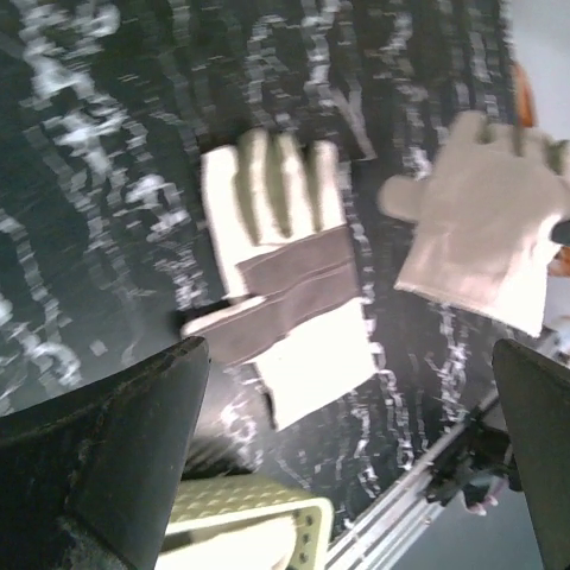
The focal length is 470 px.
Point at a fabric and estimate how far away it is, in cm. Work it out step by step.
Pixel: (293, 320)
Opposite edges: (241, 138), (290, 422)
Span in the image = √((290 − 241)² + (422 − 138)²) = 288 px
Real span ≈ 25.3 cm
Distance from the camera = focal length × real span / span in the image = 470 × 25.3 / 288 = 41.3 cm
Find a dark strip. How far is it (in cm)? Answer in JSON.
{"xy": [272, 273], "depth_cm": 39.5}
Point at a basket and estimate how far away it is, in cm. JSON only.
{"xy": [207, 504], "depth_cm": 32.1}
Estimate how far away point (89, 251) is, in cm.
30.6
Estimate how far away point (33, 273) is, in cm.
28.6
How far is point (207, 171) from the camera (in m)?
0.35
